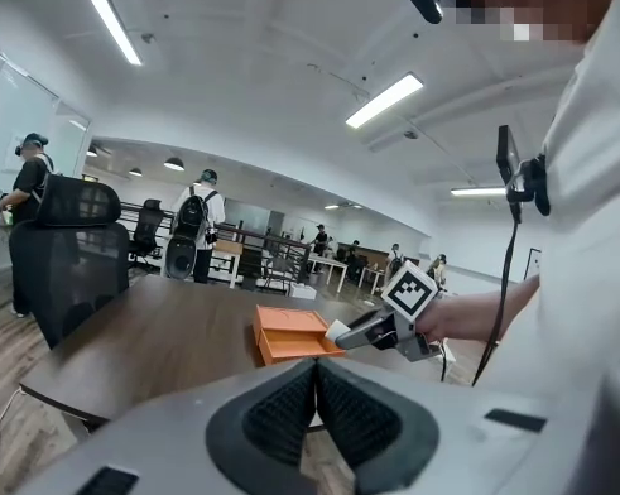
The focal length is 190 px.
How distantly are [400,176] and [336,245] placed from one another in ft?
8.419

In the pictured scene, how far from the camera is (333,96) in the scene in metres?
2.552

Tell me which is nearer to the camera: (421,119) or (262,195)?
(421,119)

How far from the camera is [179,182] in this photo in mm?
4411

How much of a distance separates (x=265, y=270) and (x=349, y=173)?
2.610 m

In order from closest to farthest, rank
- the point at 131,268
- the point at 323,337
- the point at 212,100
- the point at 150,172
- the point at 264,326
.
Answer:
the point at 264,326 < the point at 323,337 < the point at 131,268 < the point at 212,100 < the point at 150,172

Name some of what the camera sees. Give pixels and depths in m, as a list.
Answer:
- box (289, 332): 0.591 m

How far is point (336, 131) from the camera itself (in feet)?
11.767

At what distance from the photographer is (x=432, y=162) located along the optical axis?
348.3 centimetres

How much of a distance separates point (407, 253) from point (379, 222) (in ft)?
4.171

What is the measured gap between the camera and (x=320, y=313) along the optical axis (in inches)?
38.24

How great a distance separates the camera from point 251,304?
842 mm

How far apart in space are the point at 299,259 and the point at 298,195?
1.921m

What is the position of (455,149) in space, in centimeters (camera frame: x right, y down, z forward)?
(261.6, -184.0, 282.1)

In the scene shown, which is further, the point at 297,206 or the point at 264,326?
the point at 297,206

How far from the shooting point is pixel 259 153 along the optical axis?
3.167 meters

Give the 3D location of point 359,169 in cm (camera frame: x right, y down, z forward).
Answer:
(105.4, -169.0, 394.7)

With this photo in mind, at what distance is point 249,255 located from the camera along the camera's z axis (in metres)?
3.401
